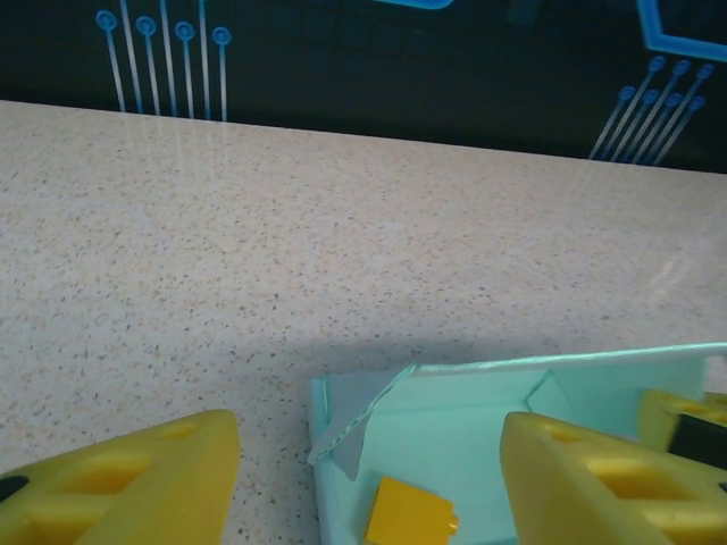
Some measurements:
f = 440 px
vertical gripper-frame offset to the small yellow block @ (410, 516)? Down: 13.2 cm.
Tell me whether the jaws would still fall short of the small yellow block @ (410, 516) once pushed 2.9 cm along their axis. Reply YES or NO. YES.
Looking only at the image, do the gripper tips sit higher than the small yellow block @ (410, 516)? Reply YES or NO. YES.
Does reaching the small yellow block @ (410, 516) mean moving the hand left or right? Right.
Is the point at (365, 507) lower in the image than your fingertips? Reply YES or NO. YES.
